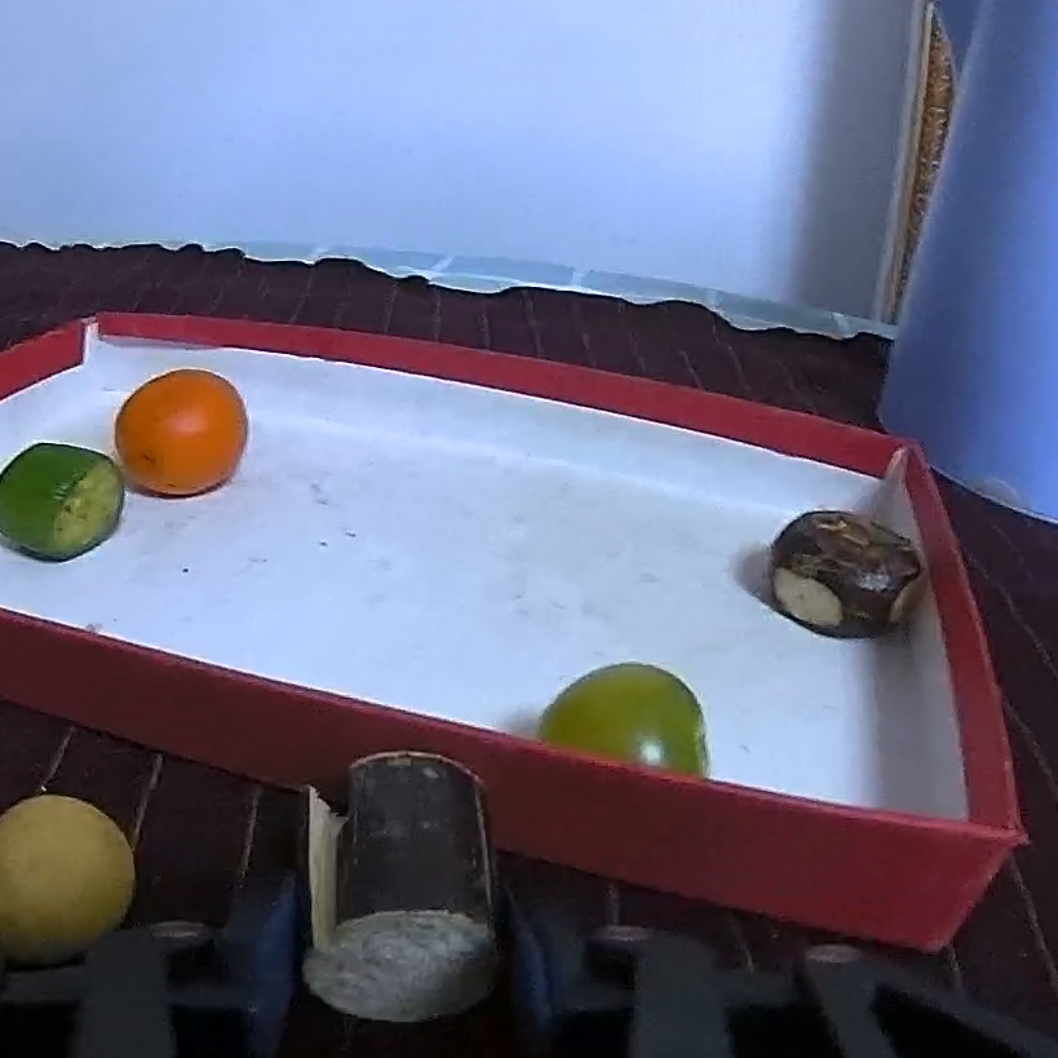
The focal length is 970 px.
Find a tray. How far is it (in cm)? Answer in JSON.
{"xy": [437, 532], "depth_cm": 28.8}
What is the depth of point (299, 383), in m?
0.351
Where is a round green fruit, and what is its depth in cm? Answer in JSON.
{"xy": [631, 713], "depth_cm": 17.3}
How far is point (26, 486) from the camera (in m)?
0.257
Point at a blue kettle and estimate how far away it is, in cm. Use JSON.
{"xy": [1054, 375], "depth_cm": 31.0}
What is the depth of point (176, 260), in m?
0.596
